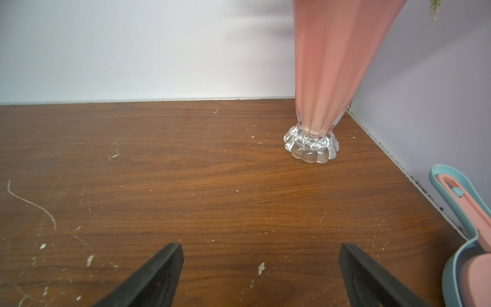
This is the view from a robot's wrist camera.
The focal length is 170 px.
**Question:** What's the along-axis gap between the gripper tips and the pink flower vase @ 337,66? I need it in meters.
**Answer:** Along where the gripper points, the separation between its tips and the pink flower vase @ 337,66 is 0.147 m.

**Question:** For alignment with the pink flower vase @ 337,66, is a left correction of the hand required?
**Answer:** no

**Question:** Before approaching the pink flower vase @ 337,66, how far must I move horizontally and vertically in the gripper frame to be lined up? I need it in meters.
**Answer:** The in-plane displacement from the gripper axis to the pink flower vase @ 337,66 amounts to 0.089 m right and 0.084 m up.

